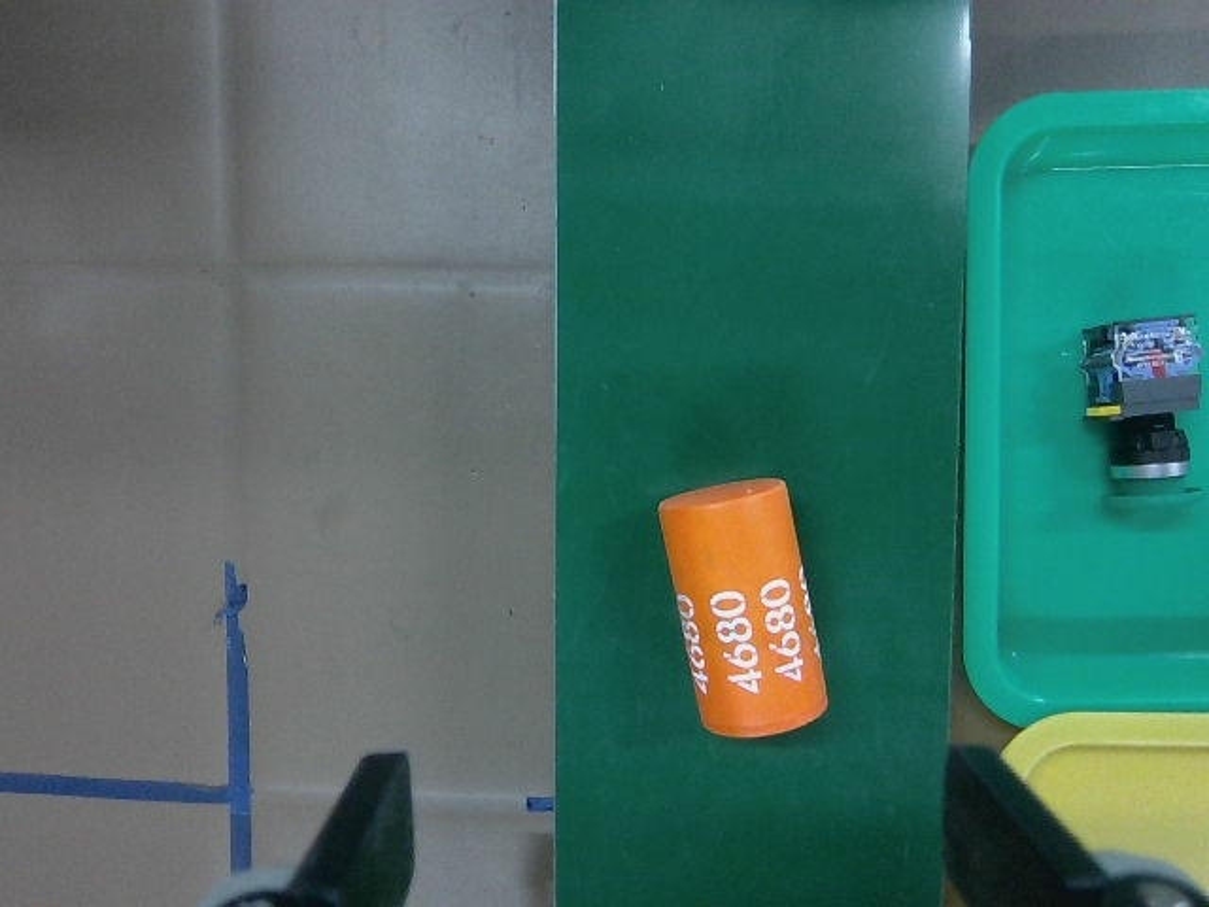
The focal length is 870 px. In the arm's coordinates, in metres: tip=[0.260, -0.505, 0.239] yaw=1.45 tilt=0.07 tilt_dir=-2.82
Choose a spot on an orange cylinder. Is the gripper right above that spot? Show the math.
Orange cylinder: pixel (728, 533)
Going straight down, the gripper lands at: (656, 596)
Offset right in the picture ~ 0.024 m
Offset up in the picture ~ 0.027 m
Picture right, in the arm's axes = (cos(yaw), sin(yaw)) = (cos(1.45), sin(1.45)) = (0.121, 0.993)
Picture up, in the arm's axes = (-sin(yaw), cos(yaw)) = (-0.993, 0.121)
Move = offset right * picture right + offset up * picture up = 0.024 * (0.121, 0.993) + 0.027 * (-0.993, 0.121) = (-0.024, 0.027) m
Target = tip + move = (0.260, -0.505) + (-0.024, 0.027) = (0.236, -0.478) m
Length of the move = sqrt((-0.024)**2 + 0.027**2) = 0.036 m
Lined up (within 0.02 m)? 0.036 >= 0.02, so no
